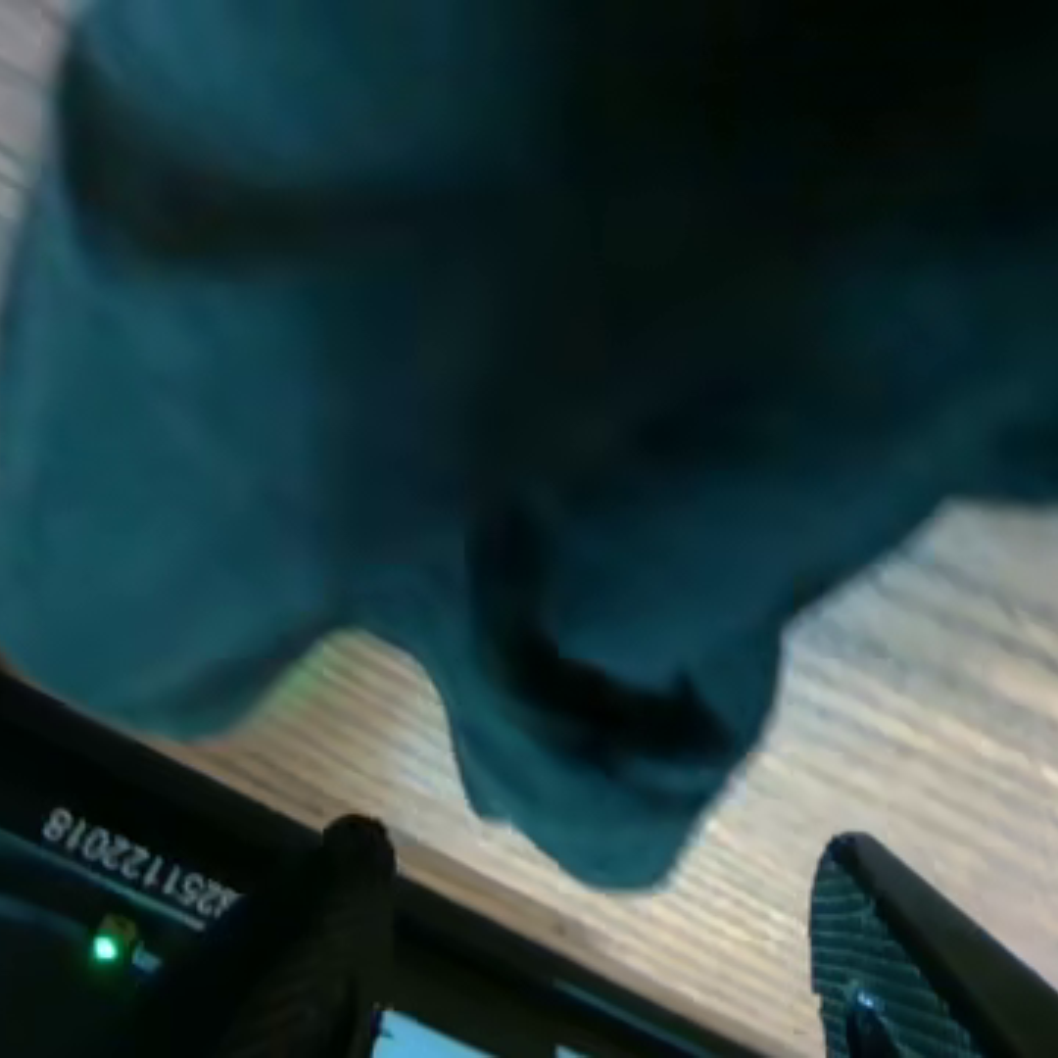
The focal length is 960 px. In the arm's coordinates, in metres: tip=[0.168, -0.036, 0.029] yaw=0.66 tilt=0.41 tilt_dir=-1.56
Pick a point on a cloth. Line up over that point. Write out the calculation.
Cloth: at (542, 307)
Spot straight below the gripper: (619, 800)
Gap right in the image ≈ -0.011 m
Gap up in the image ≈ 0.050 m
Image right, in the arm's axes = (cos(yaw), sin(yaw)) = (cos(0.66), sin(0.66)) = (0.790, 0.613)
Image up, in the arm's axes = (-sin(yaw), cos(yaw)) = (-0.613, 0.790)
Move = gap right × image right + gap up × image up = -0.011 × (0.790, 0.613) + 0.050 × (-0.613, 0.790) = (-0.039, 0.033) m
New position = tip + move = (0.168, -0.036) + (-0.039, 0.033) = (0.129, -0.003) m
Distance to move = √((-0.039)² + 0.033²) = 0.051 m
Lined up already (within 0.02 m)? 0.051 ≥ 0.02, so no
